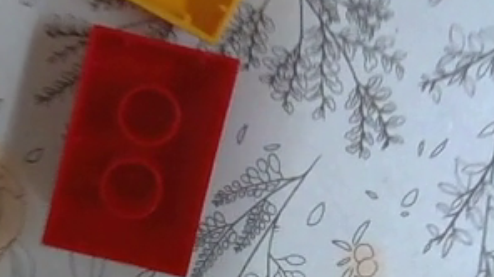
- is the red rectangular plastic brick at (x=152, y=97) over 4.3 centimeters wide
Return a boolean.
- false
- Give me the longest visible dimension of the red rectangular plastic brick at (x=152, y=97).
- 4.7 centimeters
